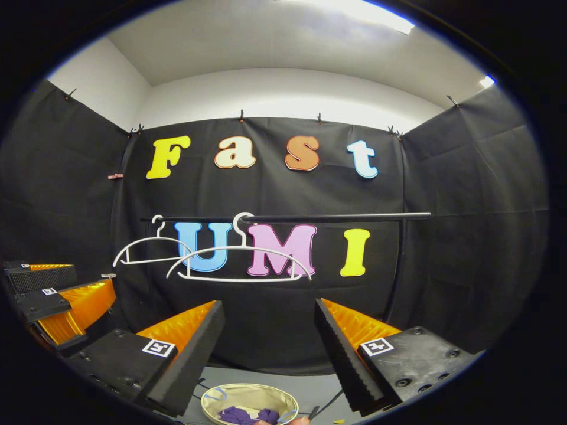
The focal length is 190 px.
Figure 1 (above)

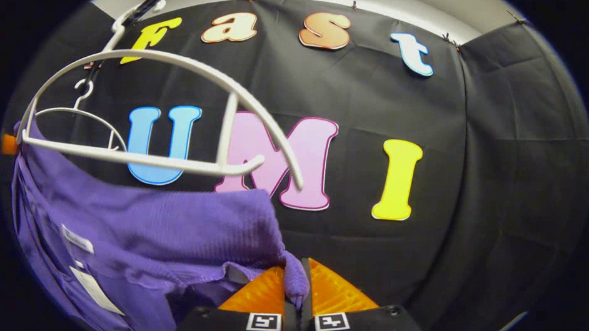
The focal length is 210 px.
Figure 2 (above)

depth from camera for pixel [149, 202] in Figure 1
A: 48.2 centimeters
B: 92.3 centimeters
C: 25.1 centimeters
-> B
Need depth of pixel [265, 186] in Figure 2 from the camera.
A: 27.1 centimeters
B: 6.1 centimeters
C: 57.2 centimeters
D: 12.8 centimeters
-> C
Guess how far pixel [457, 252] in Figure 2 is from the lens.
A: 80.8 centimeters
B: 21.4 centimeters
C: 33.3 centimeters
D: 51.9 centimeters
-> D
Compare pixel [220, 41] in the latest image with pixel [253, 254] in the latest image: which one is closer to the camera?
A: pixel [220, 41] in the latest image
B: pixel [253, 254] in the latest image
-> B
